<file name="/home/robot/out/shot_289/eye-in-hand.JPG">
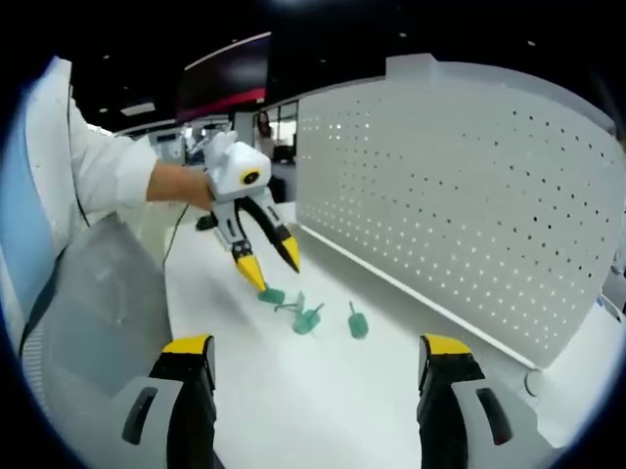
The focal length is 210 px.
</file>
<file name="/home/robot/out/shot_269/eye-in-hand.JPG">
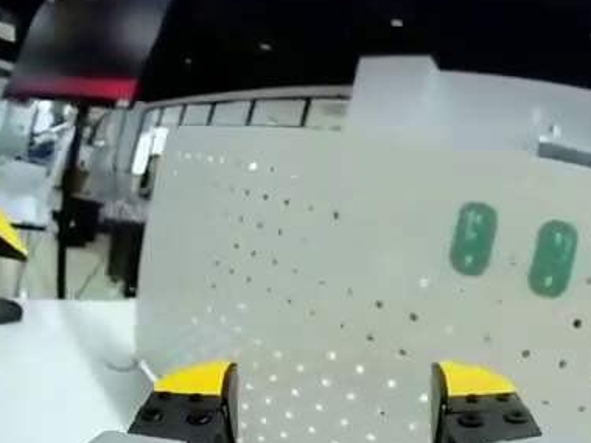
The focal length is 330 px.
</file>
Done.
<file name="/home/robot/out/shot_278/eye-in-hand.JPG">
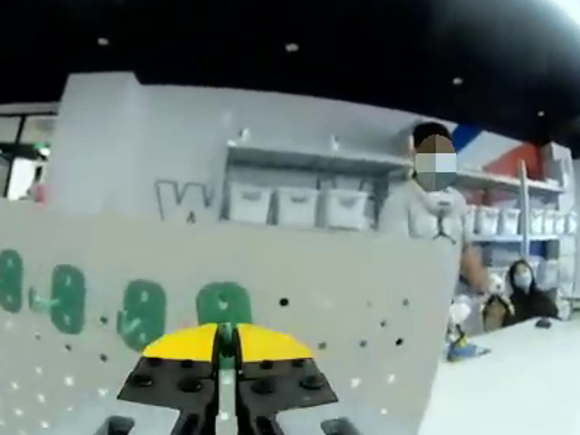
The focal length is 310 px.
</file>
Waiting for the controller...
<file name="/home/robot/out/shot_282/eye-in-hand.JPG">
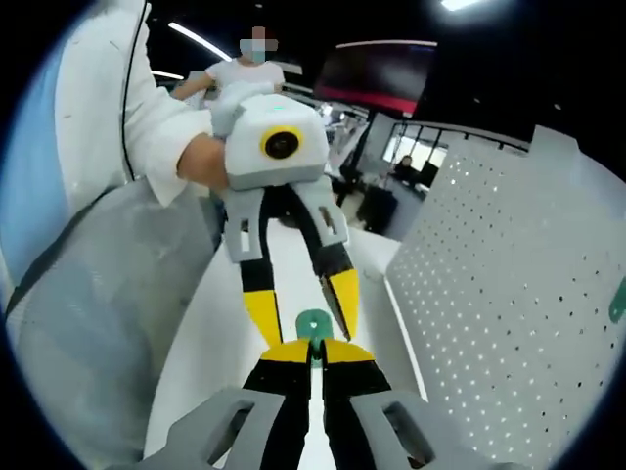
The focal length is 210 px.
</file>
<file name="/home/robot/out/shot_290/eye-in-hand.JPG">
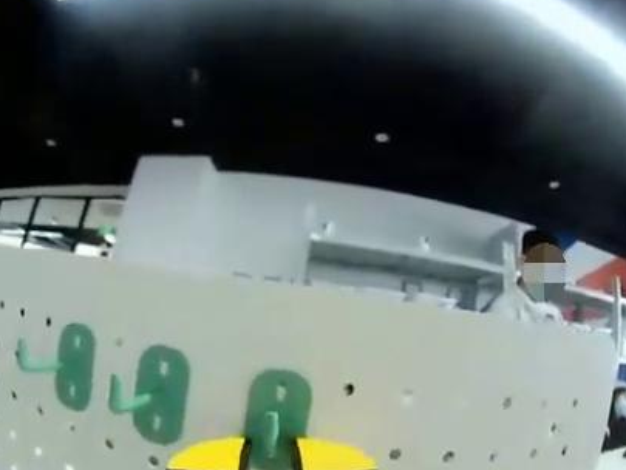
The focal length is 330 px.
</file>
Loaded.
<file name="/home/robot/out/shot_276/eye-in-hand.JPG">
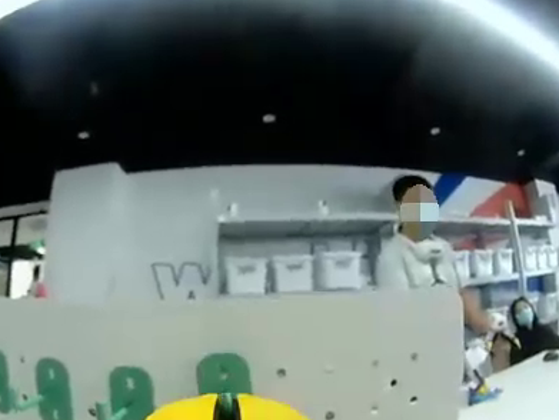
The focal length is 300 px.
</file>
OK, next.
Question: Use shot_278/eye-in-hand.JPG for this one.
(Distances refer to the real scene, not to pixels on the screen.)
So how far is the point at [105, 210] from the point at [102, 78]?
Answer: 1317mm

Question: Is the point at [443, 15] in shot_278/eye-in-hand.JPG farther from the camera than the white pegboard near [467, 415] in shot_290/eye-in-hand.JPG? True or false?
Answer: true

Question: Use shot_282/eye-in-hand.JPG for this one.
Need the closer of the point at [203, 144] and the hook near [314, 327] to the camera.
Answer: the hook near [314, 327]

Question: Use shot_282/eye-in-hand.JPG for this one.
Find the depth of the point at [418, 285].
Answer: 357mm

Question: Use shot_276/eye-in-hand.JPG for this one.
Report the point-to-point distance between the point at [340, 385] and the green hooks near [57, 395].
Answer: 158mm

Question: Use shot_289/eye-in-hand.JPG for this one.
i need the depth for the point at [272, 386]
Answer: 189mm

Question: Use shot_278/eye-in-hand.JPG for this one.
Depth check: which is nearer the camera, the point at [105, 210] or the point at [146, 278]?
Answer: the point at [146, 278]

